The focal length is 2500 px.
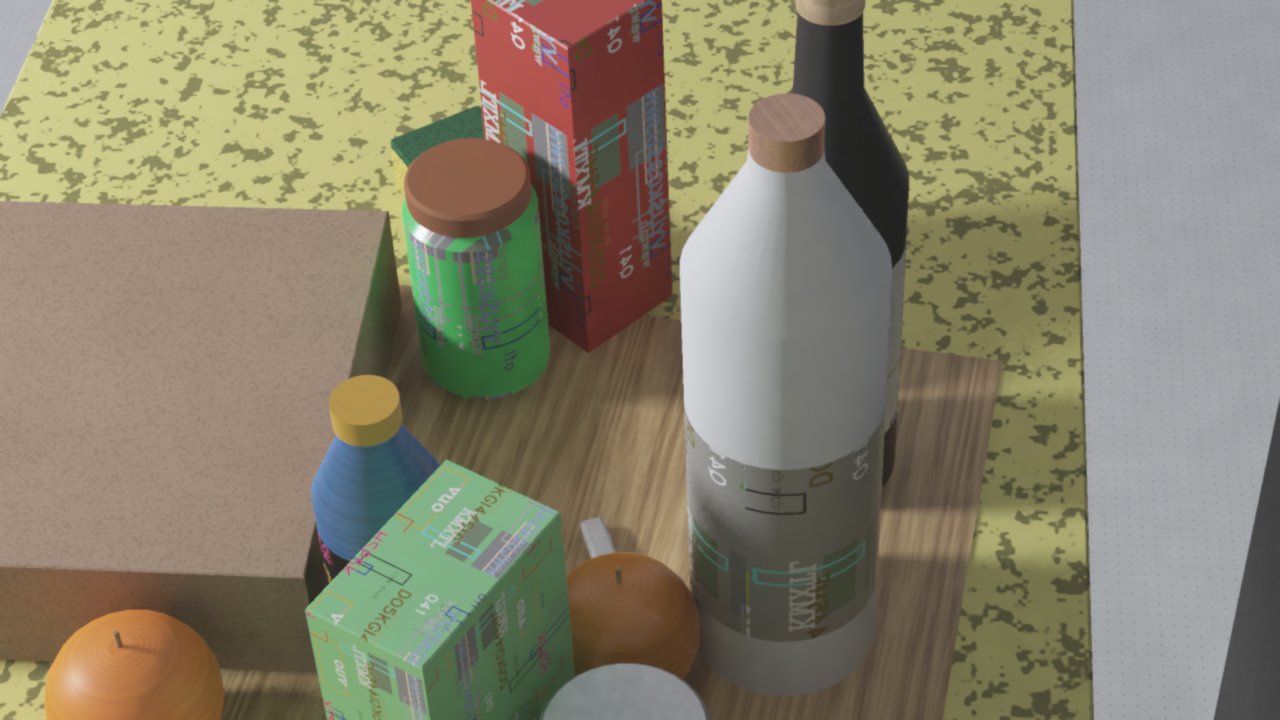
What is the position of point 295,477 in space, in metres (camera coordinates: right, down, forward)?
(-0.163, 0.056, 1.182)

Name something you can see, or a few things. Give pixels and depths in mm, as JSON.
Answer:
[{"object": "bottle", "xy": [785, 412], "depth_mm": 1035}]

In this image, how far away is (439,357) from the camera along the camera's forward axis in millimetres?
1294

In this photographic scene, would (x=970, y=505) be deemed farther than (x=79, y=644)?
Yes

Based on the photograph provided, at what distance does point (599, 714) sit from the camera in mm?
1045

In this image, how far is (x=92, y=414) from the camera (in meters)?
1.217

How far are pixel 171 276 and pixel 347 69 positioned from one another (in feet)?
0.913

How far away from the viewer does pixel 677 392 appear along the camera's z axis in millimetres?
1313

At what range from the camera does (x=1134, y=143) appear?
2823 millimetres

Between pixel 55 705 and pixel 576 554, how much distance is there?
0.876 ft

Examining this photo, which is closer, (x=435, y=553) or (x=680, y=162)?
(x=435, y=553)

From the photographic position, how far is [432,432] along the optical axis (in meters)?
1.298

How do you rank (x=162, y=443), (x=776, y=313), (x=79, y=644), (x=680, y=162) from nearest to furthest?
1. (x=776, y=313)
2. (x=79, y=644)
3. (x=162, y=443)
4. (x=680, y=162)

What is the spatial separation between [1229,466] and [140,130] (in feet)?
4.388

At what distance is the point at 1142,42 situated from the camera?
2.954 m

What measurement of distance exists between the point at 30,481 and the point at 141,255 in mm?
162

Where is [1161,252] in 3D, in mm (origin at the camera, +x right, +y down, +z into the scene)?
(562, -116, 2691)

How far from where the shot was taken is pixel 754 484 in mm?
1069
